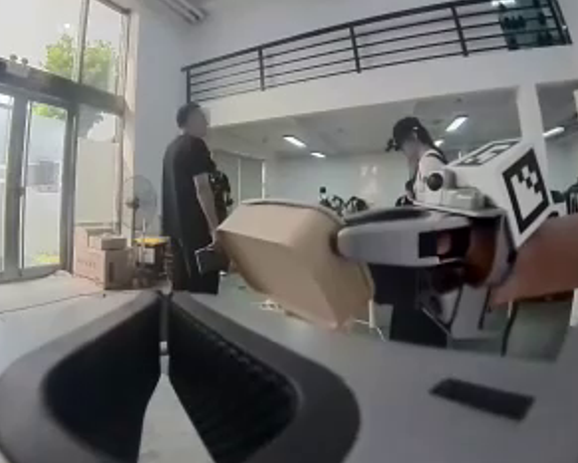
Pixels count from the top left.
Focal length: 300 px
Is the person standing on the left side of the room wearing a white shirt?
No, it's black.
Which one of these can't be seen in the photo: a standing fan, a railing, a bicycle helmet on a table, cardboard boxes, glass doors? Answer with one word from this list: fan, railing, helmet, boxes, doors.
Helmet
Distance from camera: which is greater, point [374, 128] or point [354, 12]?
Point [374, 128] is further.
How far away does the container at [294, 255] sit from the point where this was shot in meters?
Somewhere near 0.26 m.
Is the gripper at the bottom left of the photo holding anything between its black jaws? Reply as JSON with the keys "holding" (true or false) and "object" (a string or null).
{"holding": false, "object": null}
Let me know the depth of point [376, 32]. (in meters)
The depth is 3.86 m.
